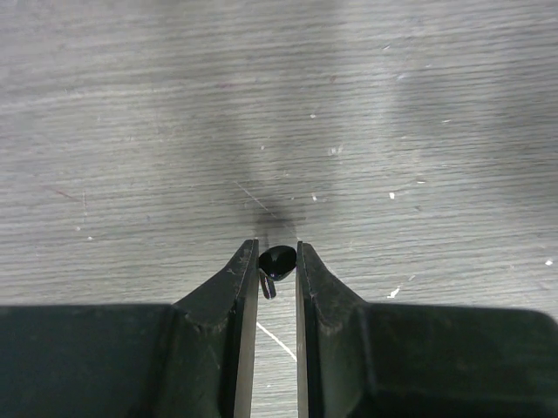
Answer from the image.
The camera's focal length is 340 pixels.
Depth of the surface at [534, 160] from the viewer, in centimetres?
14.6 cm.

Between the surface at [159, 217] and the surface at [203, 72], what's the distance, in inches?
2.6 in.

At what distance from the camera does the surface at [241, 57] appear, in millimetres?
124 mm.

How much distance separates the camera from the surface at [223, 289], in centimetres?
9.1 cm.

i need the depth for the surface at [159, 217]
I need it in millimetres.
153 mm.

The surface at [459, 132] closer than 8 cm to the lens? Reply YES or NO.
NO.

